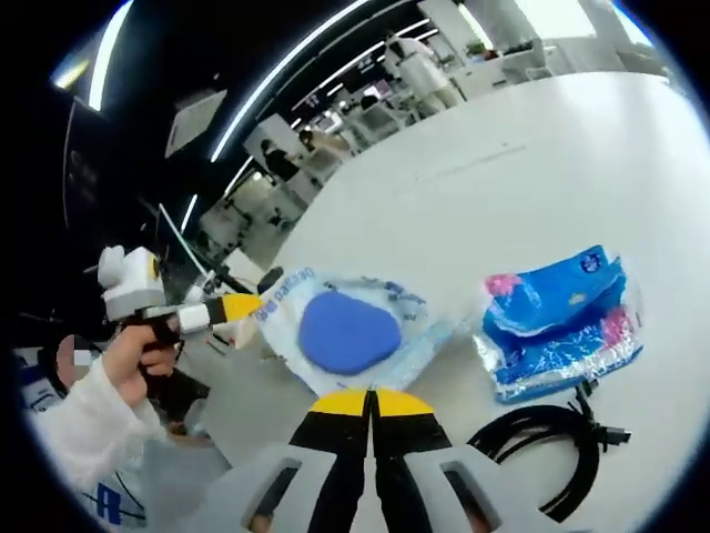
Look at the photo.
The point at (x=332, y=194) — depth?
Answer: Looks like 78.9cm.
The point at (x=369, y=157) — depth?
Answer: Looks like 85.4cm.
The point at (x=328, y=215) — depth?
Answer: Looks like 64.5cm.
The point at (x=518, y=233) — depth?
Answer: Looks like 21.6cm.
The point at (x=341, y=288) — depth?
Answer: Looks like 23.1cm.
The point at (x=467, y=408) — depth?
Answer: Looks like 14.9cm.
